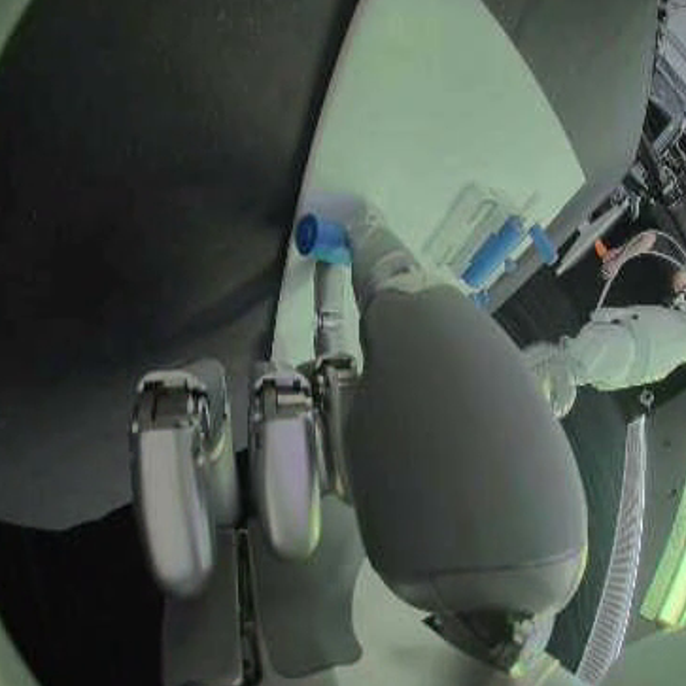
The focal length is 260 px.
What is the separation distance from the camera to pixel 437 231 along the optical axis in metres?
0.164

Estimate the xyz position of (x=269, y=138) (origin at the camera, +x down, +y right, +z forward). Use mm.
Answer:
(-55, -26, 75)

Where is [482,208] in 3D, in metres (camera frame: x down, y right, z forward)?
(-0.071, 0.090, 0.140)

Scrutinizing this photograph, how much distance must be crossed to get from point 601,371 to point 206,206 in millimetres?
492

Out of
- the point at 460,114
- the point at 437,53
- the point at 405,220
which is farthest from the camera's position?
the point at 405,220

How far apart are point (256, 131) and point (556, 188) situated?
29.9 centimetres

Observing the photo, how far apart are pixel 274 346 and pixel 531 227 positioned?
0.289 meters

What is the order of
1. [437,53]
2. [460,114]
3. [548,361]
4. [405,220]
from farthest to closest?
[548,361] > [405,220] > [460,114] > [437,53]

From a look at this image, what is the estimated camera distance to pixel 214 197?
0.264 ft

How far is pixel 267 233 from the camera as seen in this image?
0.106 meters

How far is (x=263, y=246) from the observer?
0.111 meters

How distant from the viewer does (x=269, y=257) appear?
4.63 inches

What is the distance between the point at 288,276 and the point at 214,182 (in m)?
0.060

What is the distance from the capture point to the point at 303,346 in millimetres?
197

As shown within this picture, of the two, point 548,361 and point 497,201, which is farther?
point 548,361

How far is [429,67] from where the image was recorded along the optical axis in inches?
2.79

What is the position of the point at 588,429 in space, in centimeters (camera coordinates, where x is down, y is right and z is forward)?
(59.5, 197.2, 140.3)

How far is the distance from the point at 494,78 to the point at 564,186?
0.739 ft

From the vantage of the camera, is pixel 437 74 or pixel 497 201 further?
pixel 497 201

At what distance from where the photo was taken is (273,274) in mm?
128

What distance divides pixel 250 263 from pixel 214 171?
4.4 centimetres

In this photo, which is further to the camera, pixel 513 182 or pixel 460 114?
pixel 513 182

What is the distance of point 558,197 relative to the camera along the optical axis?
21.7 centimetres
